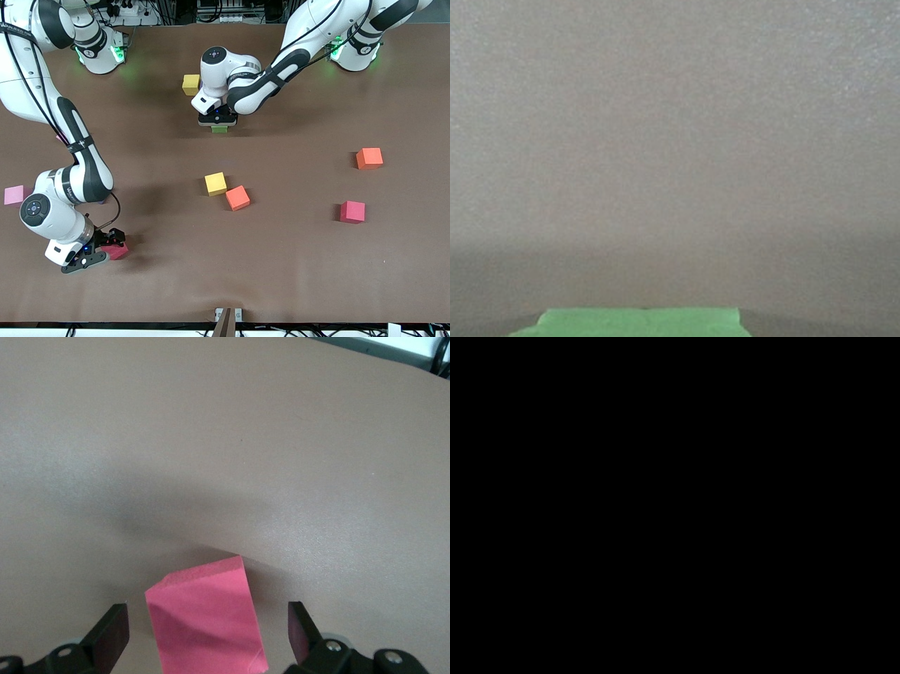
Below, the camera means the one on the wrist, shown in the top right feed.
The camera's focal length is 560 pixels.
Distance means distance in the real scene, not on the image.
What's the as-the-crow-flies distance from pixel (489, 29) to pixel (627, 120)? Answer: about 1.9 inches
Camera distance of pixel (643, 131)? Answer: about 6.4 inches
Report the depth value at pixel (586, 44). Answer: about 6.4 inches
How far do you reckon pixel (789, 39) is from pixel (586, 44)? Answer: about 2.3 inches
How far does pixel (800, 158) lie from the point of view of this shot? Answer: about 6.4 inches
